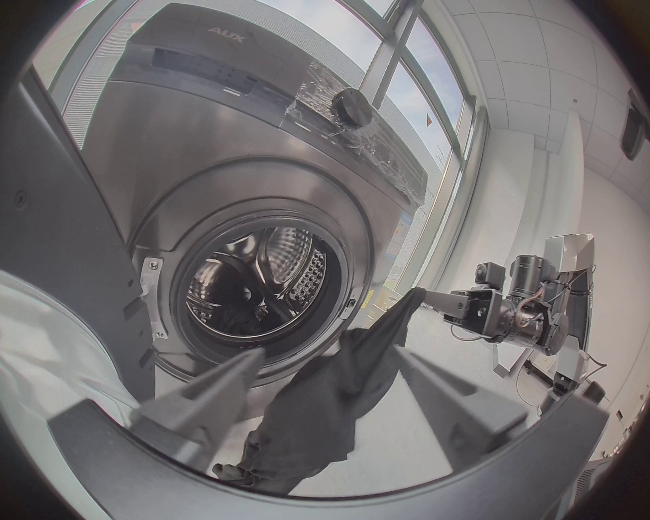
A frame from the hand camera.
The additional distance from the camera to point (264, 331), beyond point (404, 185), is 12.2 cm.
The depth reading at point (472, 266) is 173.9 cm.
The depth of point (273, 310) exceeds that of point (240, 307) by 7.5 cm.
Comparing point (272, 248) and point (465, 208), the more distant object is point (465, 208).
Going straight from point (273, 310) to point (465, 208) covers 231.5 cm.
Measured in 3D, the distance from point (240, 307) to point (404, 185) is 54.7 cm.
